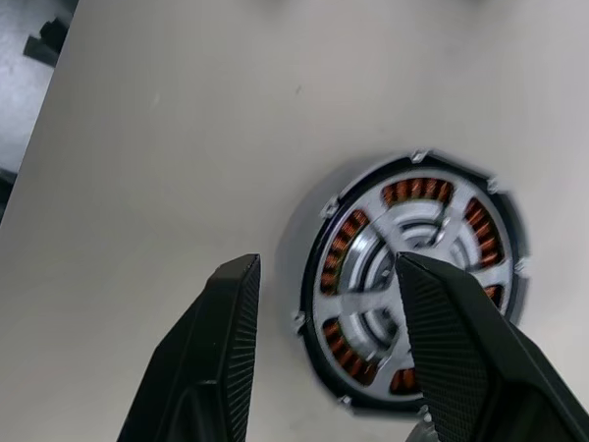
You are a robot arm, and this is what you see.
From the lens, the motor housing @ <368, 303> is about 13.5 cm away.
Of point <424, 234> and point <522, 351>, the one in front from the camera's view is point <522, 351>.
By my estimate, point <344, 230> is 13.2 cm from the camera.
The distance from the camera to point <348, 318> is 13.3 cm.
The photo places point <324, 109> at a depth of 14.9 cm.
